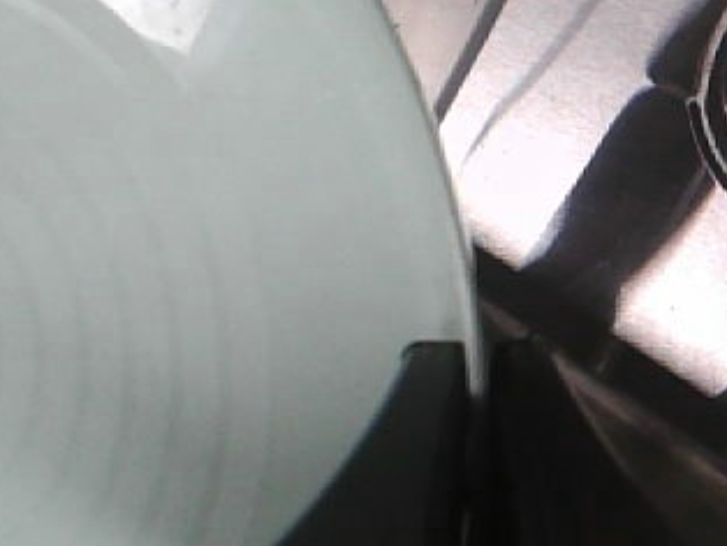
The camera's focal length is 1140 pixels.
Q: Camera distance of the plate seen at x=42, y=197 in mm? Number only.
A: 169
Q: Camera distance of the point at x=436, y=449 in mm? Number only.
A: 94
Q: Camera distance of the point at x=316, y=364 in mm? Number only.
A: 156
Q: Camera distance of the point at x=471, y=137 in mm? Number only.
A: 526
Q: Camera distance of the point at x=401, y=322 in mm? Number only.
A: 139
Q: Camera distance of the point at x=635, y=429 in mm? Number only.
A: 474
